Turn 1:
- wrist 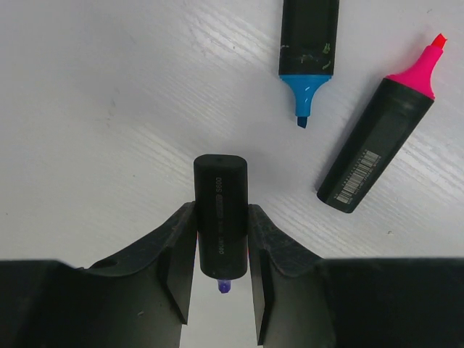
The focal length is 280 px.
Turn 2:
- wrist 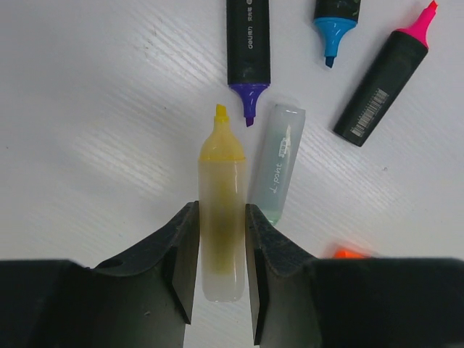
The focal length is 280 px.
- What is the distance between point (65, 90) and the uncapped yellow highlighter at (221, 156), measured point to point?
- It's about 11.7 cm.
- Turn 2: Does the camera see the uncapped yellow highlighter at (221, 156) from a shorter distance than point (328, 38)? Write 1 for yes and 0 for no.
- 1
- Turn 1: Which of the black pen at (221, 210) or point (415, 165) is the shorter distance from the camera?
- The closer one is the black pen at (221, 210).
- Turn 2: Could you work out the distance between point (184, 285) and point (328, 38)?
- Around 16.5 cm, point to point.
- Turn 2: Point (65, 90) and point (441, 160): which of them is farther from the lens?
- Point (441, 160), by depth.
